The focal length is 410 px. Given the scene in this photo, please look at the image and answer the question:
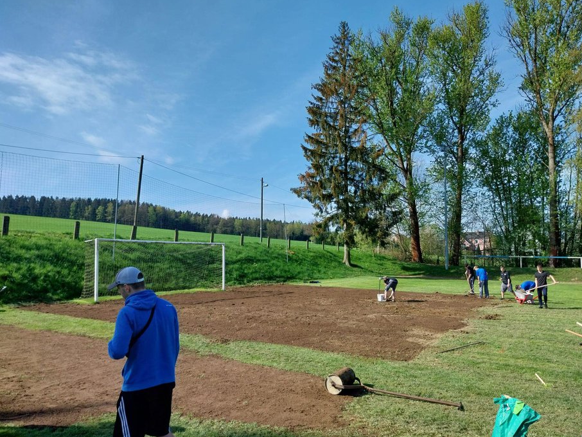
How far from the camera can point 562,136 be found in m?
38.0

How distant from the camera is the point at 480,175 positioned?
4196 cm

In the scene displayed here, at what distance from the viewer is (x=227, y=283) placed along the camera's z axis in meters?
25.8

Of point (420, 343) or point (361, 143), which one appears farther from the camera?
point (361, 143)

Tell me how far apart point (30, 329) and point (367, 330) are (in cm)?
904

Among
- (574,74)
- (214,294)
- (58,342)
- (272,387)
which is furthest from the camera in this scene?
(574,74)

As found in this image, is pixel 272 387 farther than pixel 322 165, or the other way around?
pixel 322 165

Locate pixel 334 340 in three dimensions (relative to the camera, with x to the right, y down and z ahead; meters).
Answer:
(1.04, 2.92, 9.85)

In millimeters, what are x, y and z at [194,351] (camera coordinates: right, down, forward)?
(-2076, 2868, 8895)

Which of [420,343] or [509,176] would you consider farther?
[509,176]

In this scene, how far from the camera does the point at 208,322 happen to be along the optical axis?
40.2 feet

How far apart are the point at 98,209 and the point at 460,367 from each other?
20891 millimetres

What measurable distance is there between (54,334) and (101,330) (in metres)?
1.11

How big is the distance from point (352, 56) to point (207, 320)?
32.1 m

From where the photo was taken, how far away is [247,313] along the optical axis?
1415 centimetres

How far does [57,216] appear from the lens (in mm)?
21380

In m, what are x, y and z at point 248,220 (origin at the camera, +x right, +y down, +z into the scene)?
(-3.87, 0.21, 37.86)

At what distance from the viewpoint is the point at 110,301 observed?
55.2ft

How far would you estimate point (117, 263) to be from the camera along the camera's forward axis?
72.3 feet

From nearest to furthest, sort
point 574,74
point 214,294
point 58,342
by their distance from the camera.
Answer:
point 58,342 → point 214,294 → point 574,74

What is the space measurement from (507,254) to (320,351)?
130ft

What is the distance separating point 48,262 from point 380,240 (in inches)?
1042

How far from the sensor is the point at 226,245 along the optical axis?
31092mm
